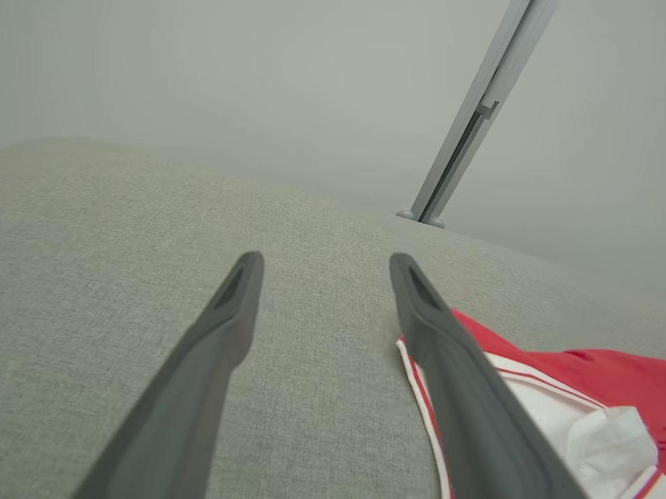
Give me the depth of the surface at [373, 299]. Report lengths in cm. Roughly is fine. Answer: It's 28 centimetres away.
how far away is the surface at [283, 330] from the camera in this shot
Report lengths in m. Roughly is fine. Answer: About 0.23 metres from the camera.
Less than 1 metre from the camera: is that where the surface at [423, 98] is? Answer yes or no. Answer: yes
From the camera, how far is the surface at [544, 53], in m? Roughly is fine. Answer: It's 0.57 metres away.
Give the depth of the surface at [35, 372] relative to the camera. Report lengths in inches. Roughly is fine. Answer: I'd say 7 inches.
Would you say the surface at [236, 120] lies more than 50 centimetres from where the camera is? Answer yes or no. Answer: yes
